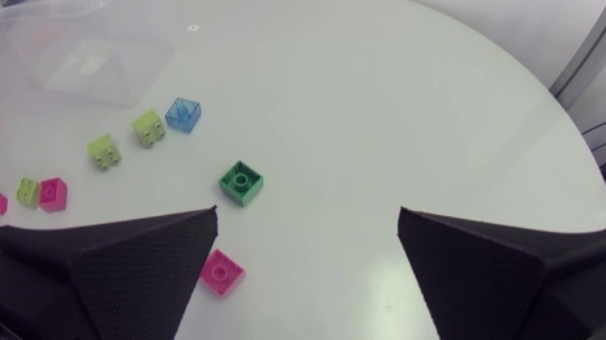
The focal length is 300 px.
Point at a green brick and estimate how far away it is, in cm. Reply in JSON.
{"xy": [241, 181], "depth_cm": 28.8}
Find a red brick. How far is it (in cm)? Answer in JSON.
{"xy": [220, 271], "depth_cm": 23.0}
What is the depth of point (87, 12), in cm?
19.2
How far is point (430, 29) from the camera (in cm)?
54.7
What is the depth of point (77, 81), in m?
0.314
